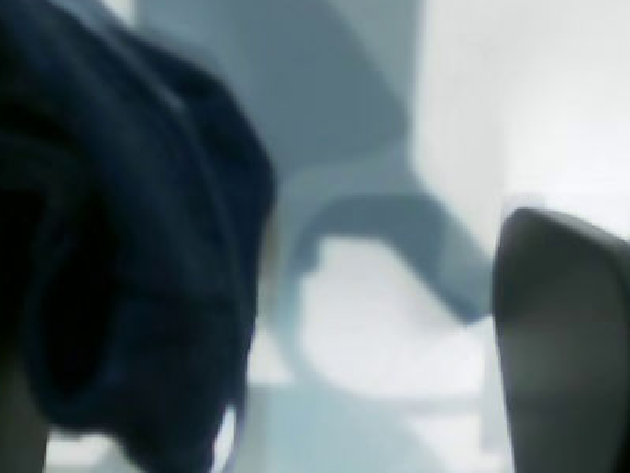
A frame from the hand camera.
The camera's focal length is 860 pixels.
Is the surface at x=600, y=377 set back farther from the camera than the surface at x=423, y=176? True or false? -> false
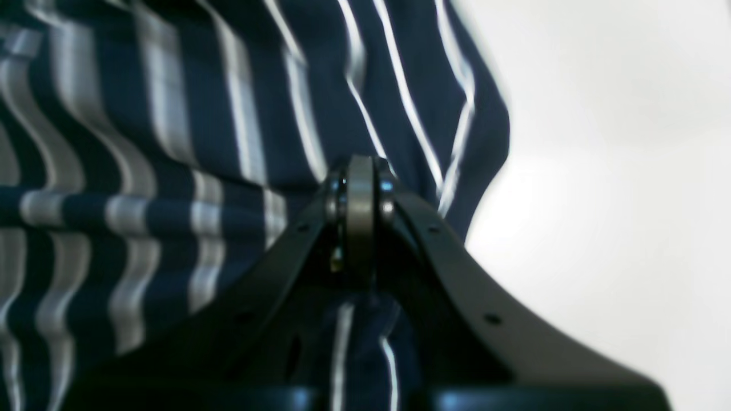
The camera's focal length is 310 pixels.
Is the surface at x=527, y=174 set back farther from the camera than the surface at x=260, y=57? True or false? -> true
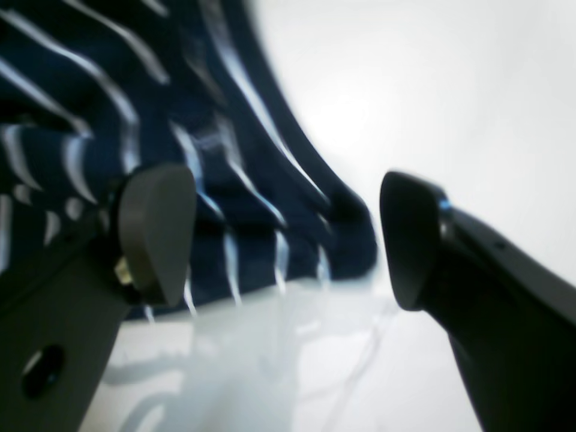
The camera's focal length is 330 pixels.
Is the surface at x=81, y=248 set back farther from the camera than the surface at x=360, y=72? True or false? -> false
